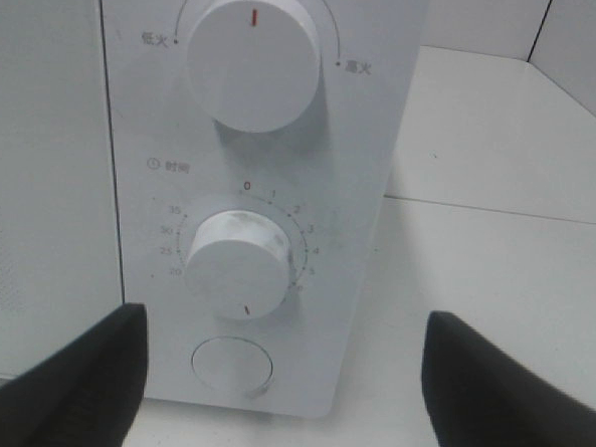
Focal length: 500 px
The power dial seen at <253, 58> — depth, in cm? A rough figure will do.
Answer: 14cm
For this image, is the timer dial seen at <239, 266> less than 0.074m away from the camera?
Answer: no
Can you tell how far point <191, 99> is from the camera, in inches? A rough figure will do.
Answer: 6in
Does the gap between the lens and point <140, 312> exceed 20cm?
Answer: no
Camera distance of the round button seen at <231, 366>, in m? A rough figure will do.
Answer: 0.22m
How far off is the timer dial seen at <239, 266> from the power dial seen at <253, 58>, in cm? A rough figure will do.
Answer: 7cm
